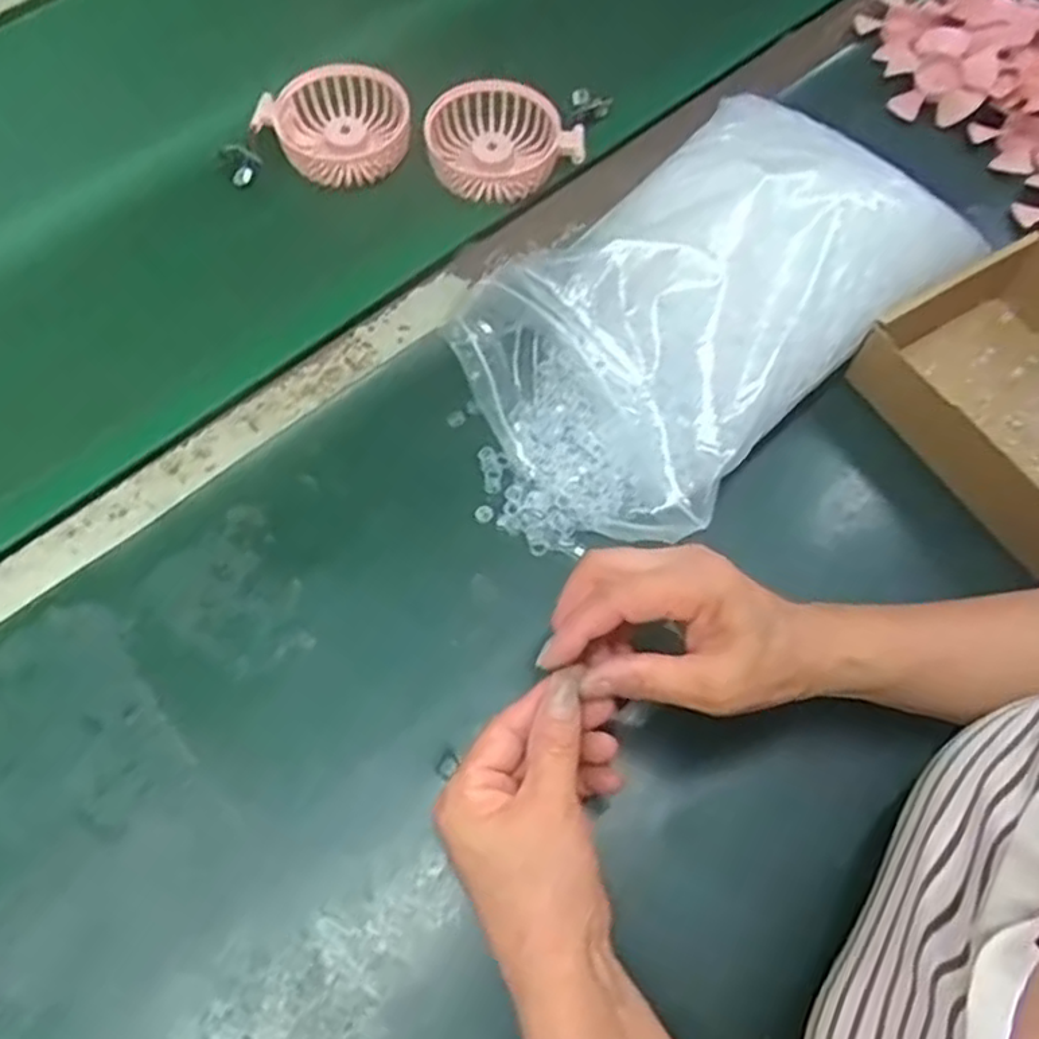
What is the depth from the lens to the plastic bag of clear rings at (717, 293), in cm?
47.2
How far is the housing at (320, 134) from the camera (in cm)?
57.6
